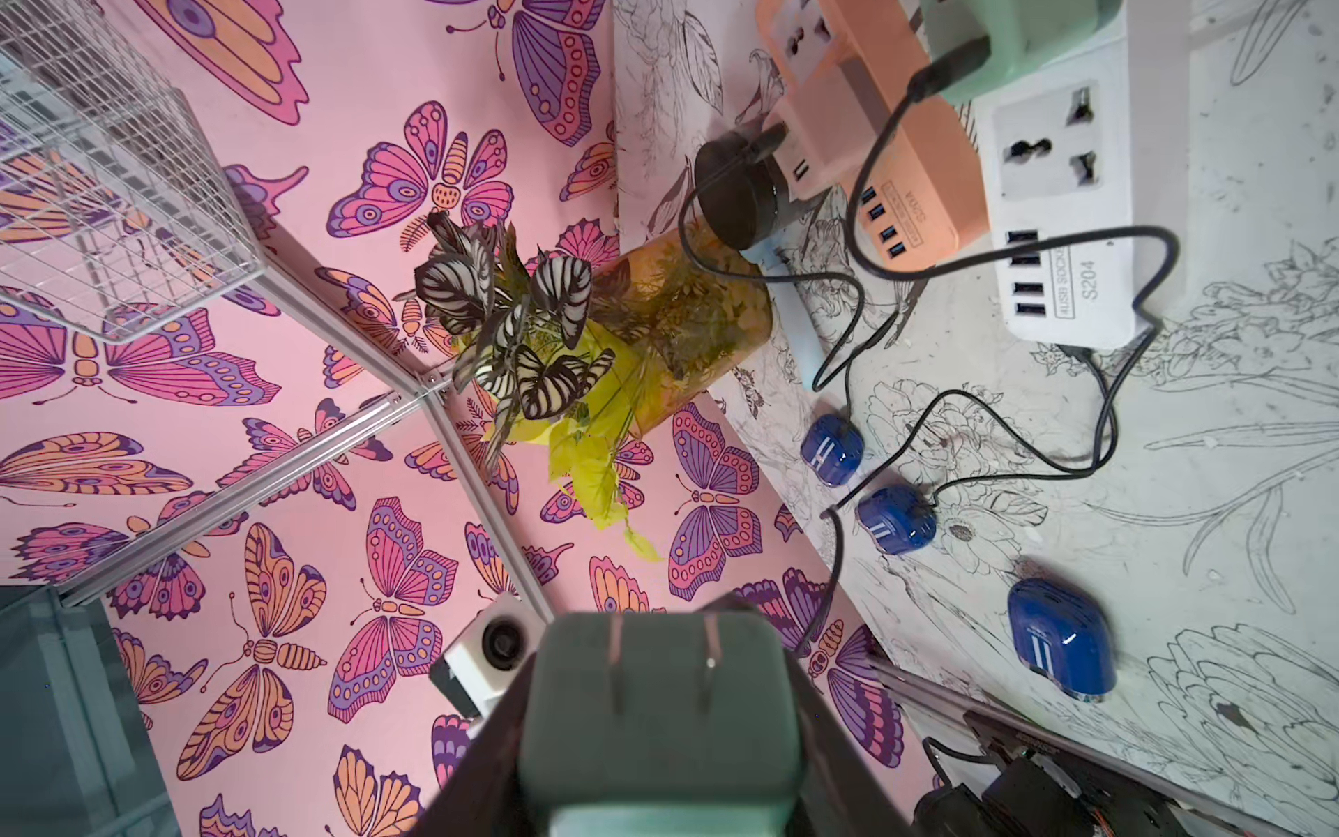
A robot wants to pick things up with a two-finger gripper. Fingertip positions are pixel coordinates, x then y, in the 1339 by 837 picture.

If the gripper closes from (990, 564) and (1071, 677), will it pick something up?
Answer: No

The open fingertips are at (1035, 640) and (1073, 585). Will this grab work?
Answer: Yes

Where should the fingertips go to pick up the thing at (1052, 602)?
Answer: [[1036, 566], [1137, 695]]

